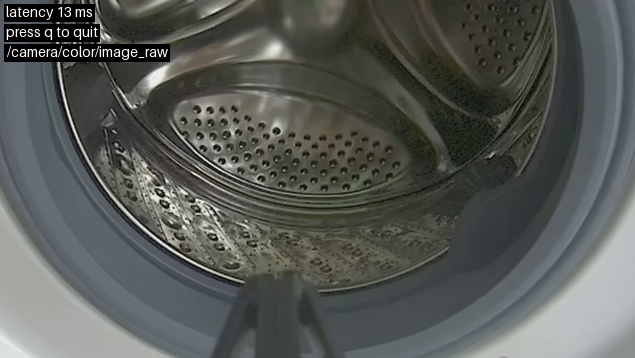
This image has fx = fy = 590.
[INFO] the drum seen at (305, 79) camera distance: 69.8 centimeters
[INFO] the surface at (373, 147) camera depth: 73.7 centimeters
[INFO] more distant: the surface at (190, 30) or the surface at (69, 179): the surface at (190, 30)
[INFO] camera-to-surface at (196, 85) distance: 70.7 centimeters
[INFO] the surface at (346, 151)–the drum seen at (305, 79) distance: 10.2 centimeters
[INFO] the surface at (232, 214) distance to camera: 73.3 centimeters
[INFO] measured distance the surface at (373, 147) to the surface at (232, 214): 19.2 centimeters
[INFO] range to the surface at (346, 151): 74.0 centimeters
